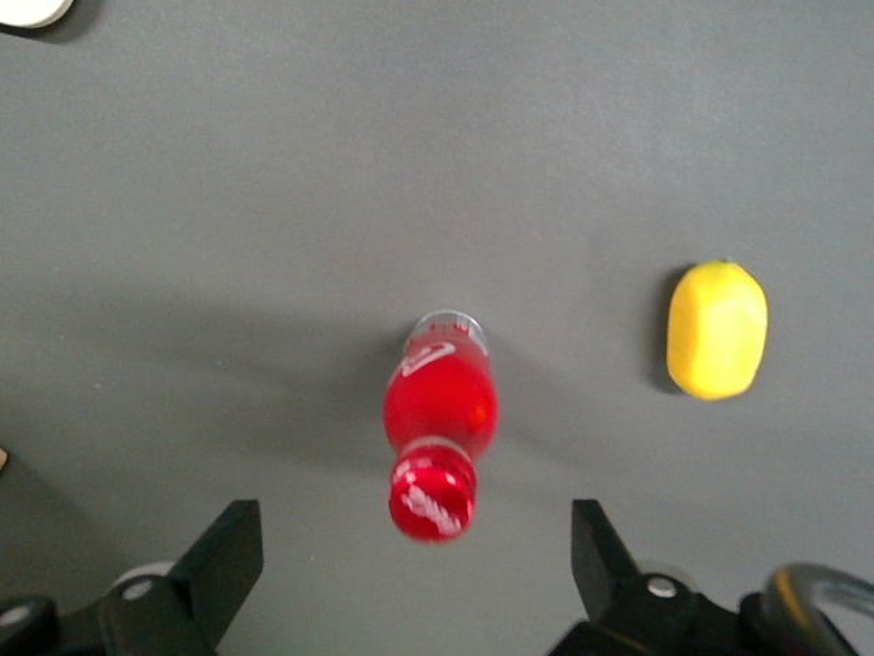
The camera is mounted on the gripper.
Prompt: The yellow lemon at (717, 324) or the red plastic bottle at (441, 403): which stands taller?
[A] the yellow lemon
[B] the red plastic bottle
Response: B

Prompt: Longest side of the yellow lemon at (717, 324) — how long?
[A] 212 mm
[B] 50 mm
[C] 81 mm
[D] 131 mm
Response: C

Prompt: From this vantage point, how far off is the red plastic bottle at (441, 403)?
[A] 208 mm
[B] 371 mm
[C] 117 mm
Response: A

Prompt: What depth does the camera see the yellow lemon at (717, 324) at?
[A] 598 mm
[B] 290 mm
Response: B

